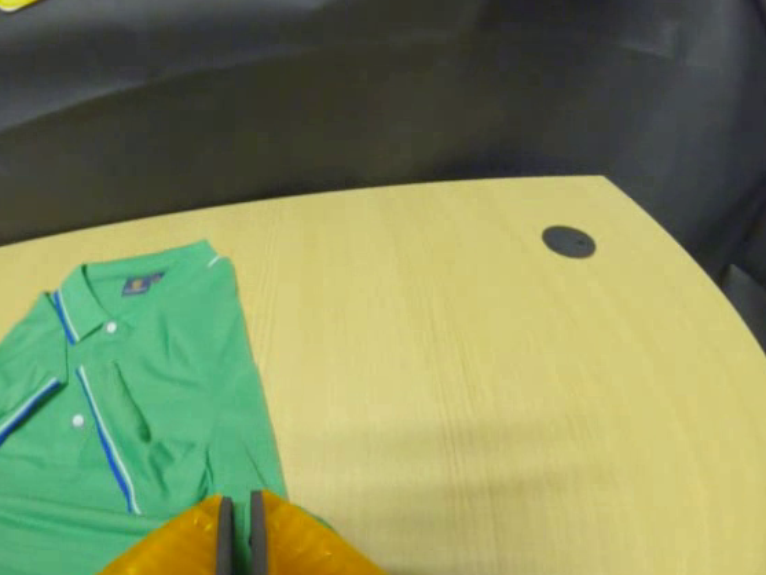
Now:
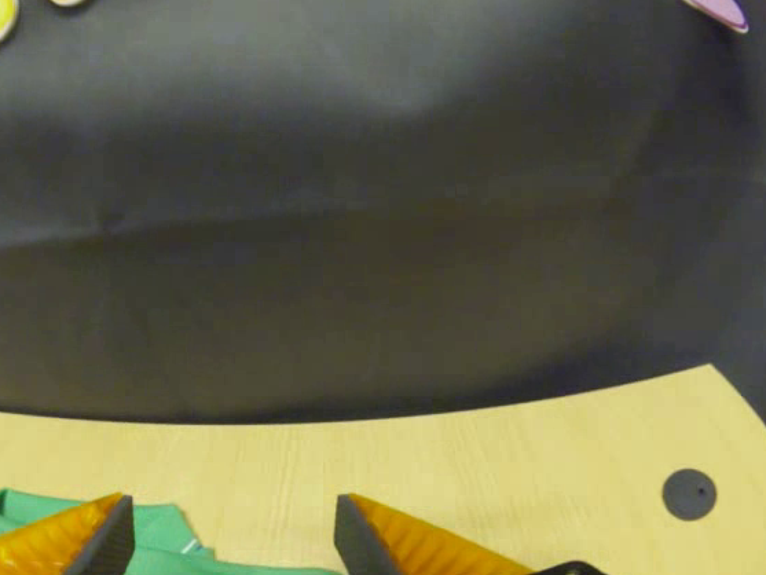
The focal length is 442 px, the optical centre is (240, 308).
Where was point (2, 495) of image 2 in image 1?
[81, 267]
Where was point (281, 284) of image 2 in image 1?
[256, 106]
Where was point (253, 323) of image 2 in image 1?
[242, 132]
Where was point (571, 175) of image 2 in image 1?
[427, 34]
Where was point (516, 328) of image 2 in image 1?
[412, 129]
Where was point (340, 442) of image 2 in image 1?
[308, 210]
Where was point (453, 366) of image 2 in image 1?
[375, 156]
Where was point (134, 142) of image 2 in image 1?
[164, 34]
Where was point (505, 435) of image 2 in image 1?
[416, 197]
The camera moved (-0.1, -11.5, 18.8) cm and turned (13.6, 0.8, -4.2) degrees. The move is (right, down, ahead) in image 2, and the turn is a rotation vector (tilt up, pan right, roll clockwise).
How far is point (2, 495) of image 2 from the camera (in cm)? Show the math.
Match in image 1: (81, 267)
Lens distortion: too large to triangulate
Depth ≈ 26.8 cm
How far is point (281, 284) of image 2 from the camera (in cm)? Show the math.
Match in image 1: (256, 106)
Lens distortion: too large to triangulate
Depth ≈ 26.8 cm
